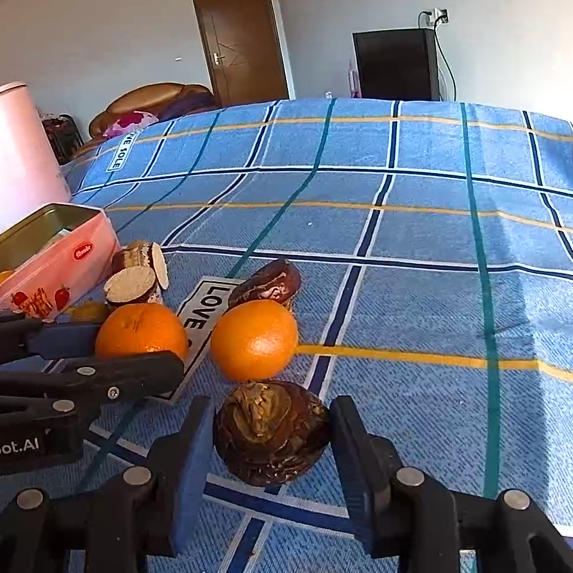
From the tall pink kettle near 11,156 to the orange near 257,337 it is 0.47 m.
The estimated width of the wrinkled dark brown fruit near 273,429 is 0.03 m.
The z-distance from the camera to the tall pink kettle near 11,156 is 0.38 m.
